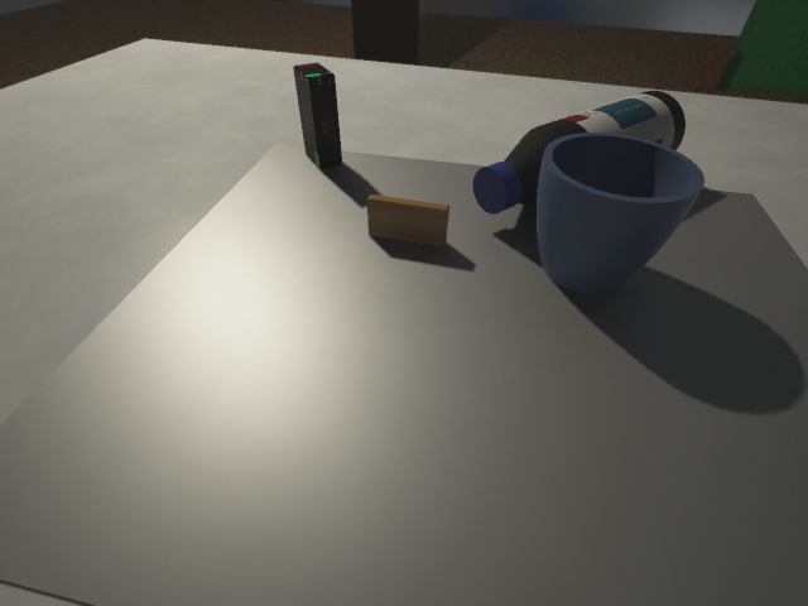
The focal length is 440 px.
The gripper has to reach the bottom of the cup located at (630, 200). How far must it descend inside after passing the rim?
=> 2.3 in
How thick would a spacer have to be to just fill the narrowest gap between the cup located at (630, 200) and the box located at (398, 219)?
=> 2.0 in
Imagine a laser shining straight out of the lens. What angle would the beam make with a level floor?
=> 43°
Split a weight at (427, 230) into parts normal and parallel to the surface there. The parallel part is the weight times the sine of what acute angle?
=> 90°
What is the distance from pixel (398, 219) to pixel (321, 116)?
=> 4.6 in
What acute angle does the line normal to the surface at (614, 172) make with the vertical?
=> 83°
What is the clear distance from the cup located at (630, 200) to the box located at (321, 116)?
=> 6.6 in
